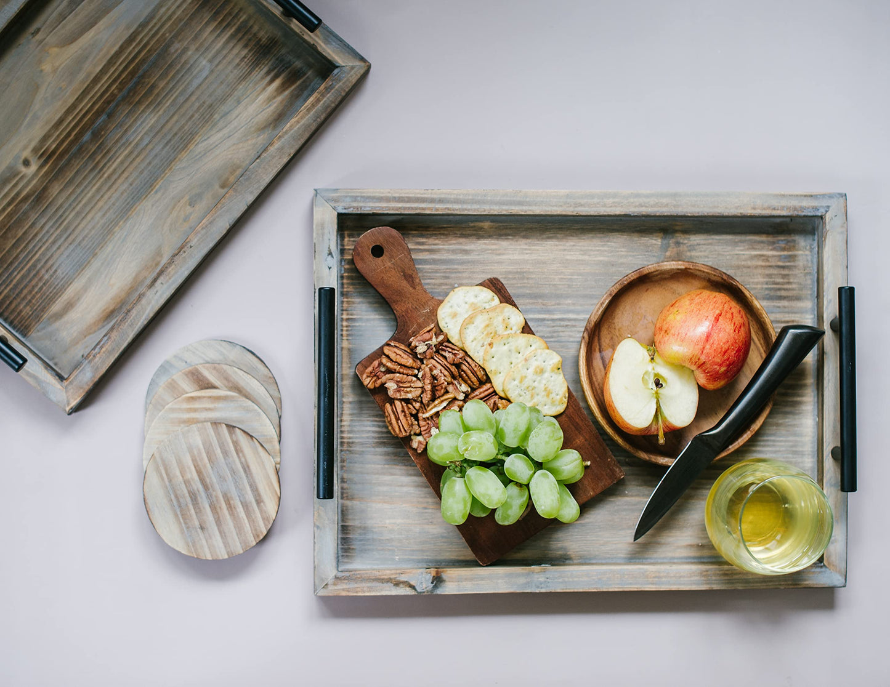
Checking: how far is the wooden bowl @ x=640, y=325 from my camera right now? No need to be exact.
It's 53 centimeters away.
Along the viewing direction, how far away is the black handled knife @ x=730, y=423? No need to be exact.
The camera is 51 centimeters from the black handled knife @ x=730, y=423.
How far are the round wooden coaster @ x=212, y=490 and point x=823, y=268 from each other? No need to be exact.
About 51 centimeters.
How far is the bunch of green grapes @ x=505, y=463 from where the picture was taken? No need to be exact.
Estimated at 49 centimeters.
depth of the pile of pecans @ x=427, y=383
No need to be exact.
It's roughly 51 centimeters from the lens.
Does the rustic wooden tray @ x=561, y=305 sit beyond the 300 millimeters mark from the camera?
yes
